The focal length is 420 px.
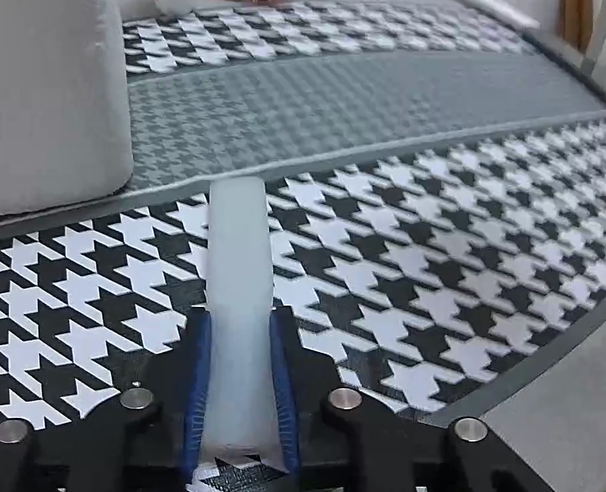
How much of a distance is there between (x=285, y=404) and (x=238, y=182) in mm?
106

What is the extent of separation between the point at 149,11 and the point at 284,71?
178 millimetres

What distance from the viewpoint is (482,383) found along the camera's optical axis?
5.09 inches

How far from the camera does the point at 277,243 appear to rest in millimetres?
159

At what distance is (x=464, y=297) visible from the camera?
0.500 feet

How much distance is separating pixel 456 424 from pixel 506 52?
0.397 m

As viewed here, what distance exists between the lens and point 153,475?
65mm

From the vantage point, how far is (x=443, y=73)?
0.284 metres

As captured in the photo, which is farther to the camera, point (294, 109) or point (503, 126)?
point (503, 126)

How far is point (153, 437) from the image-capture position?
0.071 meters

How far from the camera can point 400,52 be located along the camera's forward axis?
0.299 m

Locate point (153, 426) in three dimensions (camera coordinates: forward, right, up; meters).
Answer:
(0.074, -0.029, -0.037)

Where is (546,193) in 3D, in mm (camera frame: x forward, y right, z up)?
(203, 138, 26)

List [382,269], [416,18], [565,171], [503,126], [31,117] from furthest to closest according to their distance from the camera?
[416,18], [503,126], [565,171], [382,269], [31,117]

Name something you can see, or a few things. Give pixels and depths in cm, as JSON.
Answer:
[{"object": "foam strip", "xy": [240, 276], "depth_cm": 14.0}]

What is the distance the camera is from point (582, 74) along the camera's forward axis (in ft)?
1.096

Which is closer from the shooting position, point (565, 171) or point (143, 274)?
point (143, 274)

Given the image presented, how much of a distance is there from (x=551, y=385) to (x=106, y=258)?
17.6 cm
